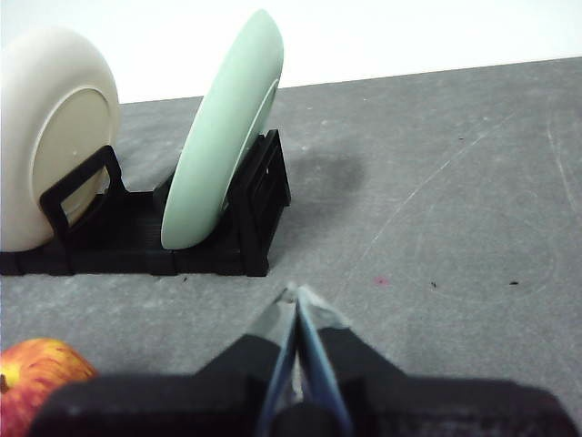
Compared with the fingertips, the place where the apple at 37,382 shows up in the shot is lower.
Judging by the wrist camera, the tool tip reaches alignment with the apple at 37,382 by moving down.
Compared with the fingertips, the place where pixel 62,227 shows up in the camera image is higher.
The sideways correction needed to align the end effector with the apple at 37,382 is 5 inches to the left.
